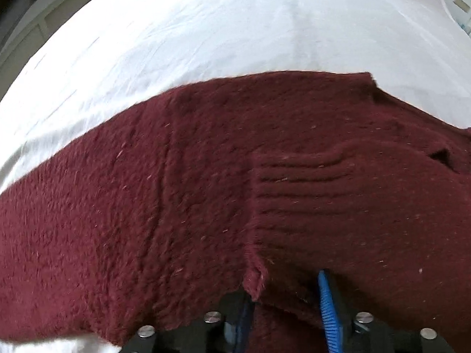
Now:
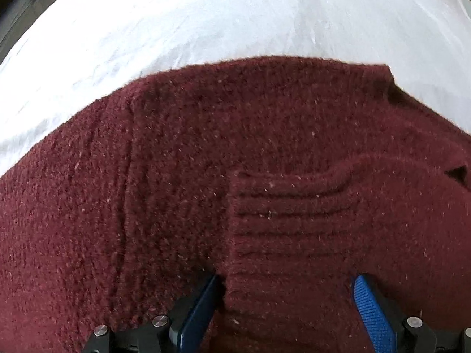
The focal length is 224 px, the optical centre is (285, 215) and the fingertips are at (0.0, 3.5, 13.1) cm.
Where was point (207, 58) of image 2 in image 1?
[226, 73]
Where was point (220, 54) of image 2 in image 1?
[236, 70]
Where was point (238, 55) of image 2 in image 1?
[251, 71]
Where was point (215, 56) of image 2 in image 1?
[232, 72]
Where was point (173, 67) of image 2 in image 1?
[200, 80]
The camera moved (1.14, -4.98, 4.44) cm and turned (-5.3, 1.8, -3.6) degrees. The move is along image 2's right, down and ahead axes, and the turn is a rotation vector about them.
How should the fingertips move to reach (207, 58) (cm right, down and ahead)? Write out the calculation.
Same point in image 1: (226, 73)
Lens distortion: too large to triangulate
Depth by eye ≈ 21.2 cm
Right of the camera ≈ -9.7 cm
Down from the camera ≈ -19.4 cm
From the fingertips = (right, down, depth) - fingertips = (-9.7, -19.4, 21.2) - (0.0, 3.5, 13.1) = (-9.7, -22.9, 8.1) cm
Would the fingertips close on that exact spot? no
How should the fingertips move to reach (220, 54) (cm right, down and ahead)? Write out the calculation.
Same point in image 1: (236, 70)
Lens distortion: too large to triangulate
Depth by eye ≈ 21.8 cm
Right of the camera ≈ -8.2 cm
Down from the camera ≈ -20.3 cm
From the fingertips = (right, down, depth) - fingertips = (-8.2, -20.3, 21.8) - (0.0, 3.5, 13.1) = (-8.2, -23.8, 8.7) cm
Would the fingertips close on that exact spot? no
